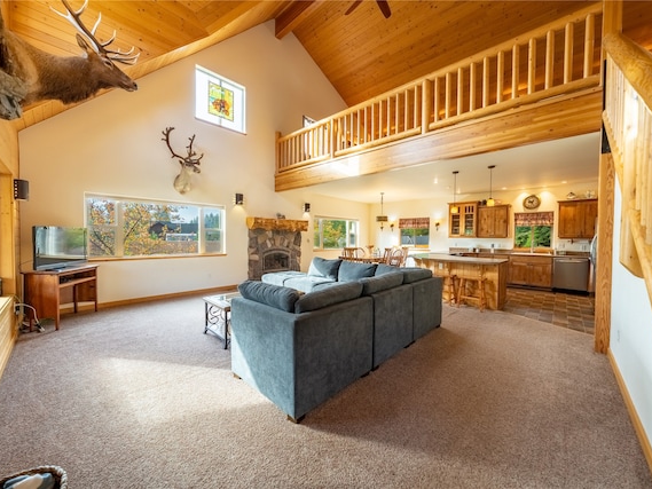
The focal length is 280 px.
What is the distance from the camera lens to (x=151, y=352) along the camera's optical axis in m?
2.95

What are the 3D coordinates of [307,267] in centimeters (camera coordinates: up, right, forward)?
(-62, -49, 778)

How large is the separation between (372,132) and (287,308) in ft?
12.2

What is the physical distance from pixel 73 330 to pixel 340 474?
3.79 metres

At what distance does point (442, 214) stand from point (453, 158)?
445 cm

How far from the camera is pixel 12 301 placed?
10.3 ft

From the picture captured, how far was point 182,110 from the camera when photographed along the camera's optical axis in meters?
5.31

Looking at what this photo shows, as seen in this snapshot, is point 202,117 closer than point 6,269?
No

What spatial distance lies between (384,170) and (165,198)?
3.92m

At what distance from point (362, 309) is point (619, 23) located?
361cm

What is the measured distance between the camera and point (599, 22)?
445cm

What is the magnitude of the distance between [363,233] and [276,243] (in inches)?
151

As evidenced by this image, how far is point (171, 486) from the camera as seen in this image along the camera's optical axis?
1.42m

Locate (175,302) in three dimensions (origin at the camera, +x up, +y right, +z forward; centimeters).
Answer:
(-100, -256, 490)

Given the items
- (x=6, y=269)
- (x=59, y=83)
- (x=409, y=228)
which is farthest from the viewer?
(x=409, y=228)

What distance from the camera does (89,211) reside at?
14.9ft

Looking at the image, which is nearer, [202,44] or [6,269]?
[6,269]

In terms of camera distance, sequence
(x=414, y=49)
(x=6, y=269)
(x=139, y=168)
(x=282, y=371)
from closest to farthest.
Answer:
(x=282, y=371)
(x=6, y=269)
(x=139, y=168)
(x=414, y=49)

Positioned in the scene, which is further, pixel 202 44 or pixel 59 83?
pixel 202 44

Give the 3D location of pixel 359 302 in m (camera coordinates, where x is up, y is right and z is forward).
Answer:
(-0.48, 0.28, 2.34)

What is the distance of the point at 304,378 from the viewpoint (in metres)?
1.88

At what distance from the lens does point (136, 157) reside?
4.84 metres

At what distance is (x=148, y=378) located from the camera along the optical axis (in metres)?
2.43
